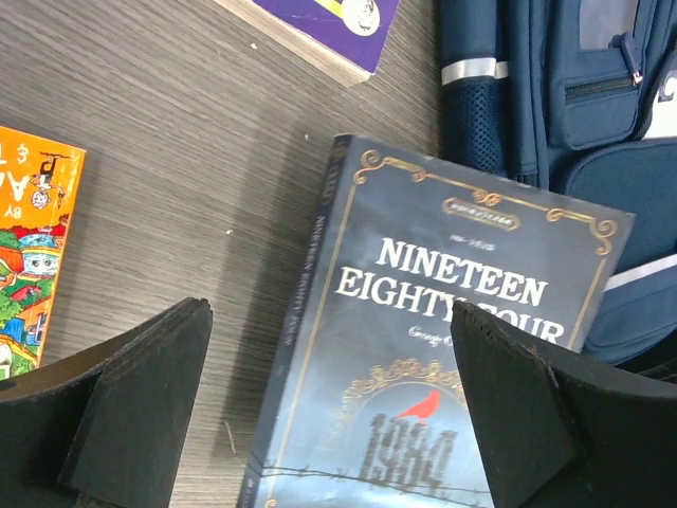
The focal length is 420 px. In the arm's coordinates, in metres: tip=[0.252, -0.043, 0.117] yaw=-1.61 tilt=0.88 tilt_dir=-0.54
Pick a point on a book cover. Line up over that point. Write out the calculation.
Book cover: pixel (353, 26)
Spot straight below the gripper: (240, 267)
Error right in the image: about 0.055 m
Error up in the image: about 0.130 m
Image right, in the arm's axes = (cos(yaw), sin(yaw)) = (cos(-1.61), sin(-1.61)) = (-0.039, -0.999)
Image up, in the arm's axes = (-sin(yaw), cos(yaw)) = (0.999, -0.039)
Move = error right * image right + error up * image up = 0.055 * (-0.039, -0.999) + 0.130 * (0.999, -0.039) = (0.128, -0.060) m
New position = tip + move = (0.252, -0.043) + (0.128, -0.060) = (0.380, -0.103) m
Distance to move = sqrt(0.128^2 + (-0.060)^2) = 0.141 m
Lined up already (within 0.02 m)? 0.141 >= 0.02, so no
